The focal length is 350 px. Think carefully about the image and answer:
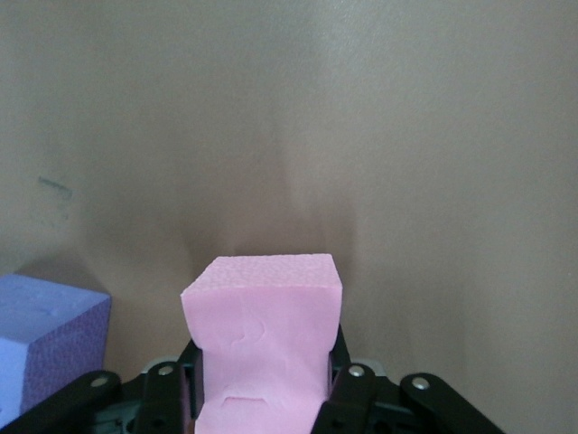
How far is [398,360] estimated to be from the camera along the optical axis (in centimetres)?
19.5

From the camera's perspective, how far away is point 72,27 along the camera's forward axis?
0.593 ft

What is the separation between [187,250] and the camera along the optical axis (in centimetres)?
19.2

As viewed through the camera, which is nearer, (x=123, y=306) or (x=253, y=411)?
(x=253, y=411)

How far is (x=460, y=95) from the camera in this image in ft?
0.58

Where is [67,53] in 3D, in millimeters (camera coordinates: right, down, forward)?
(-118, -88, 182)

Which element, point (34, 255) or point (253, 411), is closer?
point (253, 411)

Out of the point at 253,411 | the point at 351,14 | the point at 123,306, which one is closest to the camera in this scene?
the point at 253,411

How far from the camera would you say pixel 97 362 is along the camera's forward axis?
0.632 ft

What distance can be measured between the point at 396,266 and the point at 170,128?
142 mm

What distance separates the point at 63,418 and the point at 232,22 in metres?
0.18

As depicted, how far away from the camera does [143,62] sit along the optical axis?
18.2cm

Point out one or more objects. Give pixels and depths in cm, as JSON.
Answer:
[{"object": "pink block", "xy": [261, 347], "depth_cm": 13.0}]

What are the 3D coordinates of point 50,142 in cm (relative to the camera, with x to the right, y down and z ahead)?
(-13.1, -4.2, 18.8)

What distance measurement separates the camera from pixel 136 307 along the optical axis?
19.7 centimetres

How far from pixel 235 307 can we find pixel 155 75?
0.430ft

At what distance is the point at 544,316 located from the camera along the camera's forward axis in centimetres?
18.9

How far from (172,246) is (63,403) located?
0.10 metres
